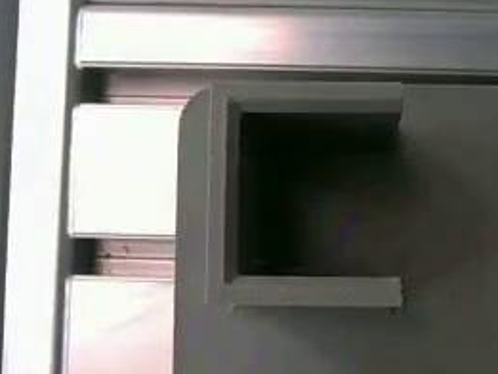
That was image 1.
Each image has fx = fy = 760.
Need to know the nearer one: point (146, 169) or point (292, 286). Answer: point (292, 286)
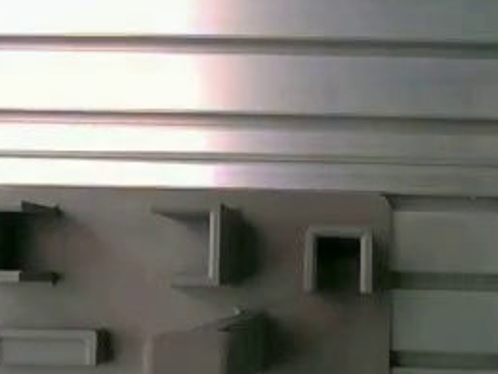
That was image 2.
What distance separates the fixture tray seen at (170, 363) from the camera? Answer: 9.5 in
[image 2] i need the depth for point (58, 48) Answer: 16.5 in
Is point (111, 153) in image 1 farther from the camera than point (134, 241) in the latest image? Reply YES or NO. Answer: NO
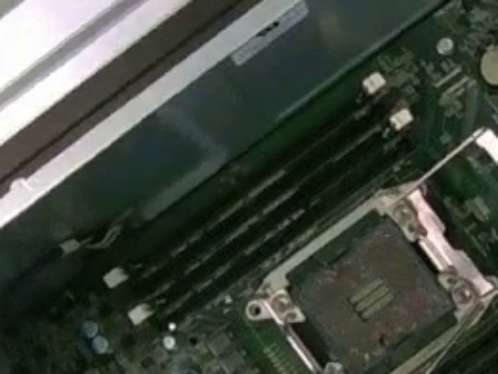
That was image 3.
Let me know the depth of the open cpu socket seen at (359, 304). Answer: 13.7 in
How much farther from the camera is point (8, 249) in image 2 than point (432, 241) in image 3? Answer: 2.4 in
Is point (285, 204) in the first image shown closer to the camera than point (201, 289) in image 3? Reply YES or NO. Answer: YES
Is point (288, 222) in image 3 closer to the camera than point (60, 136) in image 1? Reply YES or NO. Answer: NO
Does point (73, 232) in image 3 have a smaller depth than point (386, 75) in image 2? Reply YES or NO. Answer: YES
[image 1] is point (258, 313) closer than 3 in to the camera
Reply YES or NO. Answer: NO
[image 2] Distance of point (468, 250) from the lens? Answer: 14.6 in
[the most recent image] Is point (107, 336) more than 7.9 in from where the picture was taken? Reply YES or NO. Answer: YES
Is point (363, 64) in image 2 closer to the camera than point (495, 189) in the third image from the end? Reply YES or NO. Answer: NO
